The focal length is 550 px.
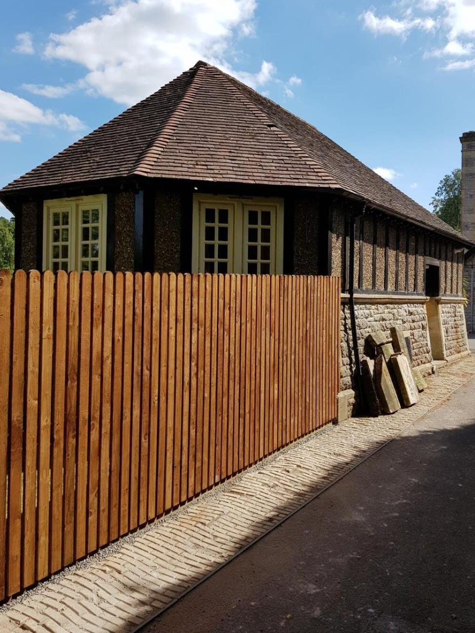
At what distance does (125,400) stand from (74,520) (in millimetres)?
956

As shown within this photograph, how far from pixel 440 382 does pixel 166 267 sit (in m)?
8.24

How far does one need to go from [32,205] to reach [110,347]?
8015 millimetres

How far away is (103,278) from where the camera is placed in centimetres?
410

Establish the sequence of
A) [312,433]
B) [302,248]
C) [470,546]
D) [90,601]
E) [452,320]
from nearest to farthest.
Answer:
[90,601] → [470,546] → [312,433] → [302,248] → [452,320]

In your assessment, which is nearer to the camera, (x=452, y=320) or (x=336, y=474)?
(x=336, y=474)

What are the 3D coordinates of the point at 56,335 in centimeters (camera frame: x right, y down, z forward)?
(-125, 13, 374)

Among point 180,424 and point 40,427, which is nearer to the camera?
point 40,427

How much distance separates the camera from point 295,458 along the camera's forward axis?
6995mm

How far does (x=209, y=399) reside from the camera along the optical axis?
18.0 ft

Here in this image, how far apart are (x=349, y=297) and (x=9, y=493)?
7.81 m

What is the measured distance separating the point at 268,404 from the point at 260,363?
0.58 metres

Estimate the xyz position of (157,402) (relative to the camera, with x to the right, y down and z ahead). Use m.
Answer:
(-0.70, 0.75, 4.77)

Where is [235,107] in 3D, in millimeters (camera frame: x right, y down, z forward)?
(-42, -4610, 11896)

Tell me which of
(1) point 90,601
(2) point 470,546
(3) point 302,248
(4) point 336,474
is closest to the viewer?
(1) point 90,601

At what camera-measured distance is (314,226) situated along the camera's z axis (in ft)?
32.8

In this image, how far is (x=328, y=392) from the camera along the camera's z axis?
8667mm

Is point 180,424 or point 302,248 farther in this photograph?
point 302,248

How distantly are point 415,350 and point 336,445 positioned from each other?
24.9 feet

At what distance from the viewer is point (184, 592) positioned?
378 cm

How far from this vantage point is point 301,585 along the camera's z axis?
397 centimetres

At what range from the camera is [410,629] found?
3.45 m

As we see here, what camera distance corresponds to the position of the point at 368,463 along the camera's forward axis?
6934 millimetres
